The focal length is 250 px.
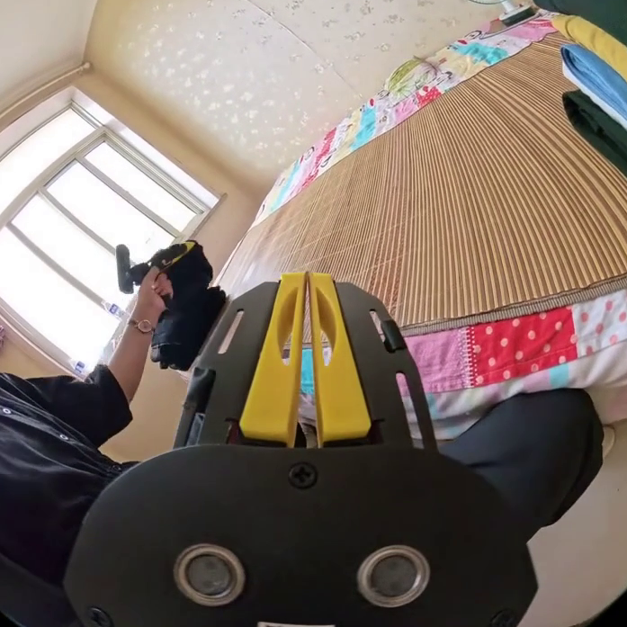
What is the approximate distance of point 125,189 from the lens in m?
1.499

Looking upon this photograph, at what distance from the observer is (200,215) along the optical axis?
186.2 centimetres

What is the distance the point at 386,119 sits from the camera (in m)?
0.801

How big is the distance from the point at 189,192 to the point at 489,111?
2.157m

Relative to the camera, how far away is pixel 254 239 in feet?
3.883

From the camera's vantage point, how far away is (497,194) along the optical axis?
27.1cm

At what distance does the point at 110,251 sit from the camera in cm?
137.9

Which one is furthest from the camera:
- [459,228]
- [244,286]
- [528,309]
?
[244,286]

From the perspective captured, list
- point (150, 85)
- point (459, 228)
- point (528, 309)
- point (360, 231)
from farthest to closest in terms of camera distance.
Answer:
point (150, 85) > point (360, 231) > point (459, 228) > point (528, 309)

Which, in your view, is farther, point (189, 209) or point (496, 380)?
point (189, 209)

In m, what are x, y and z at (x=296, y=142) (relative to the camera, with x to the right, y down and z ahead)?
(-0.114, -1.199, 1.517)

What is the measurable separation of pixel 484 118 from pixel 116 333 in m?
1.966

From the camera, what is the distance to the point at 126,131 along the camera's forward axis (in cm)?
137.9

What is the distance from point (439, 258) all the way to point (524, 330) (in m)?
0.155

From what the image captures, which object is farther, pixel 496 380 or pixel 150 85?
pixel 150 85

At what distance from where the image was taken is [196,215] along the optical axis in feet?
6.222

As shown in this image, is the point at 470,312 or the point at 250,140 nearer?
the point at 470,312

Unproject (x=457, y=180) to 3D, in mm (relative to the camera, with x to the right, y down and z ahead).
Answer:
(247, -216, 347)

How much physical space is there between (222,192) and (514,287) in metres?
2.136

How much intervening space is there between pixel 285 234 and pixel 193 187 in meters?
1.476

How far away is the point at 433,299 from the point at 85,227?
2.095m

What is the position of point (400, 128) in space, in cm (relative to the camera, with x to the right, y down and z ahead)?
(28.6, -57.4, 63.3)

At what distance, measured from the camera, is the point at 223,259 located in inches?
70.57
